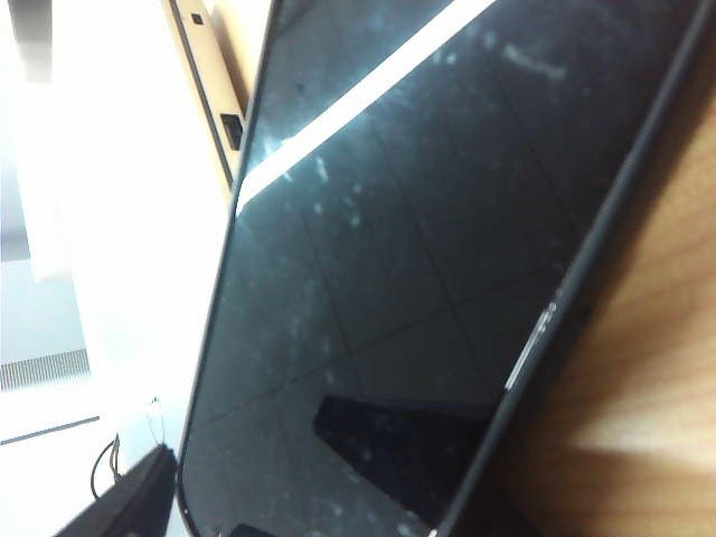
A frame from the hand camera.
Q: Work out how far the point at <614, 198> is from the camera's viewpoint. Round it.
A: 6 cm
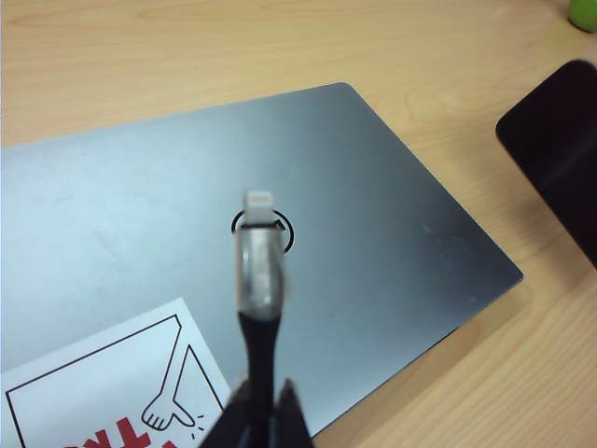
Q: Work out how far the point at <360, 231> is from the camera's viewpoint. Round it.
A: 29 cm
